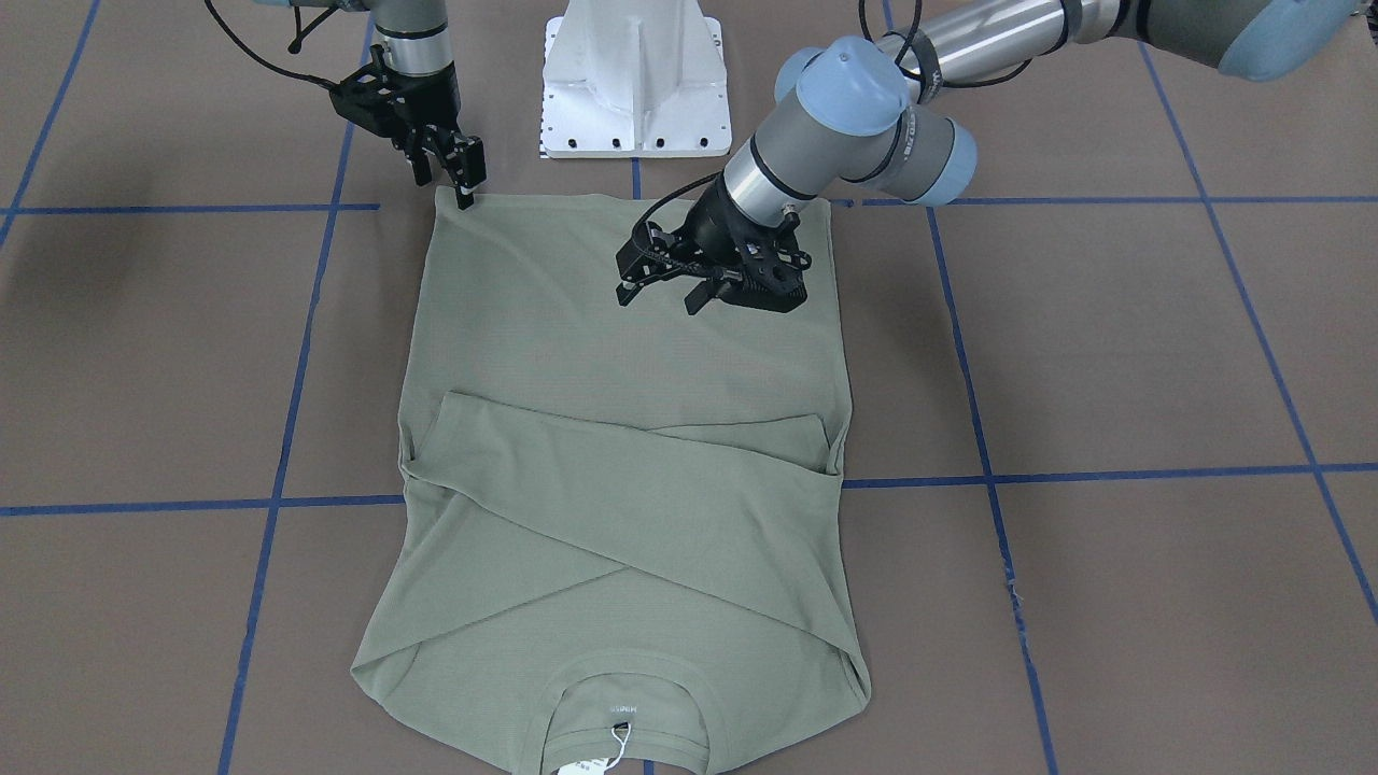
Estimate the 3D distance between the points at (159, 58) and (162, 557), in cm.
74.5
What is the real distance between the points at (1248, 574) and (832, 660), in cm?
48.1
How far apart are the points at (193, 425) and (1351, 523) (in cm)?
132.9
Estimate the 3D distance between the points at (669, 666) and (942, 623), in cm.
29.1
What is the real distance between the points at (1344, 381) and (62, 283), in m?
1.596
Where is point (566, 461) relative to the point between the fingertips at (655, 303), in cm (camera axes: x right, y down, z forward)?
-10.1, 17.1, 4.9
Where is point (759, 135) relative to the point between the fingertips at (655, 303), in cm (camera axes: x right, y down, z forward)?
9.4, -11.7, -17.3
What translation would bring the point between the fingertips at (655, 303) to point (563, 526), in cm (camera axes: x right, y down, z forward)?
-10.1, 24.0, 2.3
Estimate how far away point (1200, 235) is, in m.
1.020
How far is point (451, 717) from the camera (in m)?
0.725
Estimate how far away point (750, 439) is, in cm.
85.5
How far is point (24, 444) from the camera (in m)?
0.821
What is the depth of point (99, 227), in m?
0.950
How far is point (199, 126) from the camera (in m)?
1.019
